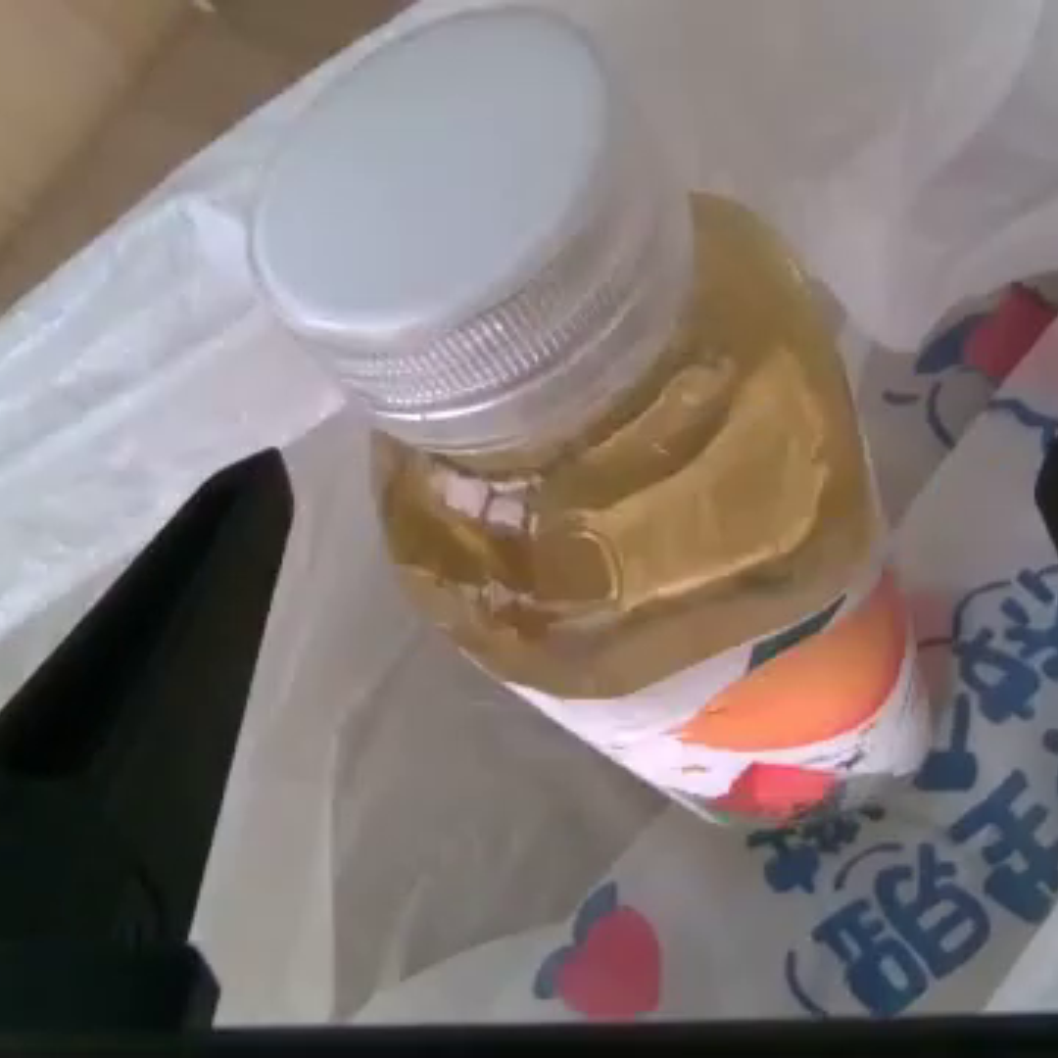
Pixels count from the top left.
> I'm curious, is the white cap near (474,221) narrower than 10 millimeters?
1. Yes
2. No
2.
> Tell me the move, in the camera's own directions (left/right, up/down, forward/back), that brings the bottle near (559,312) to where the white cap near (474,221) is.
Left by 7 millimeters, up by 7 millimeters, forward by 1 millimeter.
